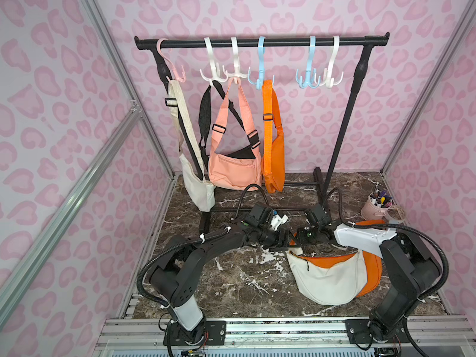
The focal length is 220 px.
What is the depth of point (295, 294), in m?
0.832
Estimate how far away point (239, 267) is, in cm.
89.9
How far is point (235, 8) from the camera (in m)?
0.734
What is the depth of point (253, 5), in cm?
73.1
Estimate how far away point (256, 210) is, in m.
0.724
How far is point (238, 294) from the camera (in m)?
0.836
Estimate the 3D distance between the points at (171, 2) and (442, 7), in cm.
87.3
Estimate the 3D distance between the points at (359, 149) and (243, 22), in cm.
77.1
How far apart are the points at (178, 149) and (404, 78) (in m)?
0.942
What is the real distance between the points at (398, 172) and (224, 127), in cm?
92.2
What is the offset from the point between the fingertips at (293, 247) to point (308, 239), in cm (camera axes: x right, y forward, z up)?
5.8, 0.8, 2.5
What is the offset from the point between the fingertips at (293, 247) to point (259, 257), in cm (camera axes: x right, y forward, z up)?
-12.8, 9.2, -6.7
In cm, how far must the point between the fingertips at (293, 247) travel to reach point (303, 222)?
21.8
